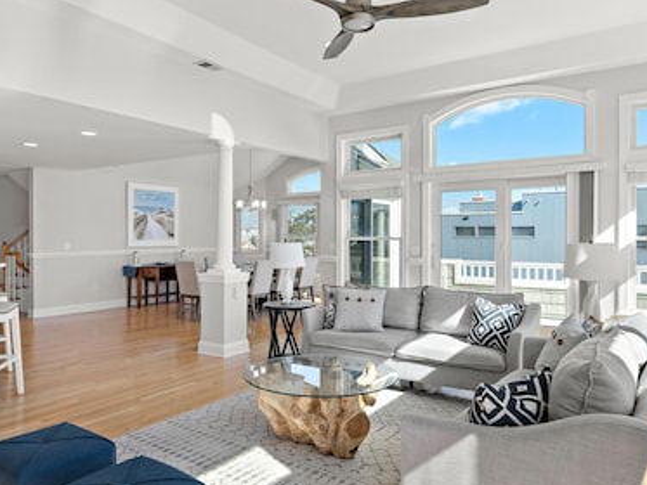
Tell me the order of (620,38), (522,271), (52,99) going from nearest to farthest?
1. (52,99)
2. (620,38)
3. (522,271)

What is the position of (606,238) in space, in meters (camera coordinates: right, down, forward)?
(2.99, -0.05, 5.73)

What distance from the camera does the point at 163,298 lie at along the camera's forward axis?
10207 mm

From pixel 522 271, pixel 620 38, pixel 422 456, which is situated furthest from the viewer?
pixel 522 271

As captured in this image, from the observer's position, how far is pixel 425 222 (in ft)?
22.6

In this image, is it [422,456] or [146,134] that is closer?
[422,456]

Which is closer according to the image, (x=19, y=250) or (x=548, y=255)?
(x=548, y=255)

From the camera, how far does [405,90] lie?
21.8ft

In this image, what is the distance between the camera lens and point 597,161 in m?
5.79

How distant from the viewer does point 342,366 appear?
3.69 m

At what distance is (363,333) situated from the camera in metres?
4.69

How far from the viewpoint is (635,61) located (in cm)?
545

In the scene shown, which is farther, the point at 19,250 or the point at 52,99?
the point at 19,250

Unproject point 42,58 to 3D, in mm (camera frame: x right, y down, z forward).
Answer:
(-2142, -1405, 3936)

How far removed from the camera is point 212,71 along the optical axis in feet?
17.9

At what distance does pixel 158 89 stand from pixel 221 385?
2.82m

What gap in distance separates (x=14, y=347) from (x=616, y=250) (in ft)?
16.0

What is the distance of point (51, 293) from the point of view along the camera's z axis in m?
8.53

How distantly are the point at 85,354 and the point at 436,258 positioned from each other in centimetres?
437

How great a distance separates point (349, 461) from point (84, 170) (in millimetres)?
7732

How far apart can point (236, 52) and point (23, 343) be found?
14.0 ft

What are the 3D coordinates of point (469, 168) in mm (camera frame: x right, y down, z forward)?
(1781, -906, 6574)

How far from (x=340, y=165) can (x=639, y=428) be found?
6233 millimetres
